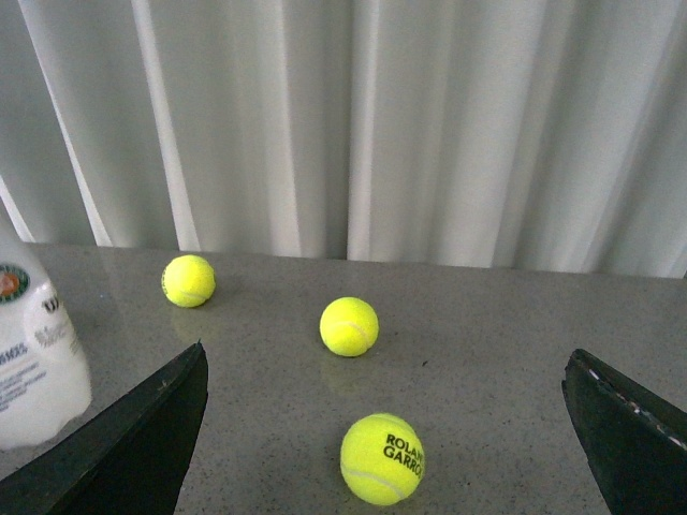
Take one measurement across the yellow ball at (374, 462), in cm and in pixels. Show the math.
Physical span ≈ 6.6 cm
Opposite edges: (344, 478), (419, 440)
Apparent span = √((419 - 344)² + (478 - 440)²) = 84 px
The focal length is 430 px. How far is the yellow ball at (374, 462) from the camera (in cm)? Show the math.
Depth = focal length · physical span / apparent span = 430 · 6.6 / 84 = 33.8 cm
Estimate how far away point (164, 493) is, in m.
0.083
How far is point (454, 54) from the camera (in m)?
0.540
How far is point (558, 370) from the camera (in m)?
0.487
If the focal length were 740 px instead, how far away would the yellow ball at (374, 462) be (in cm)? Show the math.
Depth = focal length · physical span / apparent span = 740 · 6.6 / 84 = 58.1 cm
